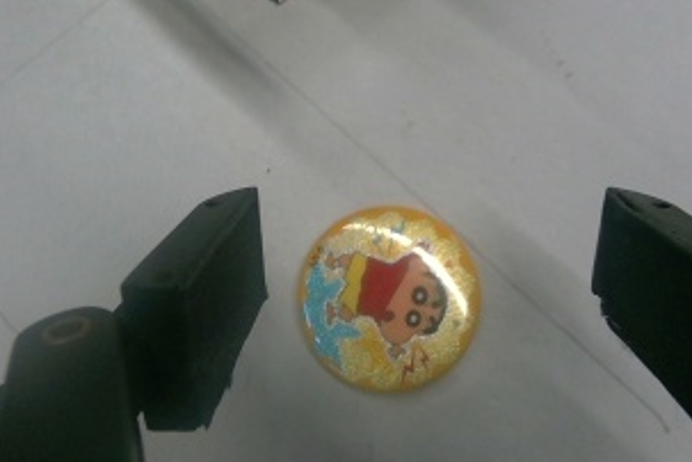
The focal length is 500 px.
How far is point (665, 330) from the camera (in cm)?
7.7
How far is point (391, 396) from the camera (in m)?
0.119
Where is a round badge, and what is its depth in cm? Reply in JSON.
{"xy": [391, 282], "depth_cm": 12.1}
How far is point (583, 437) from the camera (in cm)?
11.7
